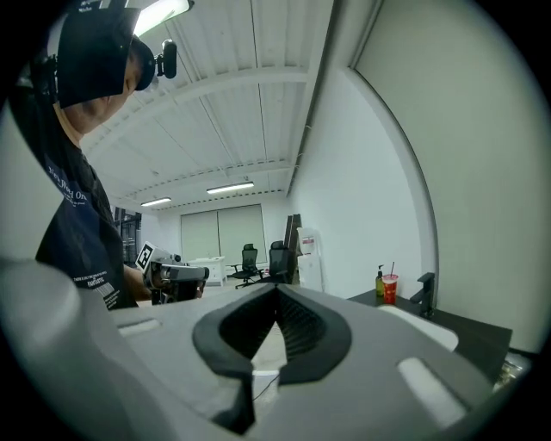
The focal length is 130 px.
Give me the range from the camera to the cup at (390, 289). A rough figure will do. About 49 centimeters
For this image, determine the depth of the point at (235, 230). A rough figure will do. About 392 centimeters
Let me know the depth of the point at (212, 276). A rough figure will do. About 324 centimeters
I want to know how far the point at (266, 164) is from the camera. A rough figure will do. About 267 centimeters
I want to know how far the point at (272, 125) is from the camera. A rough figure will do. About 170 centimeters
Measure the straight-line distance from the cup at (390, 289) to the point at (235, 230). A rough figure will do. About 389 centimeters
The point at (368, 269) is how far from the camera? A rough figure will do. About 86 centimeters
Can you tell how far the point at (228, 187) is from the camera? A rough figure will do. About 279 centimeters
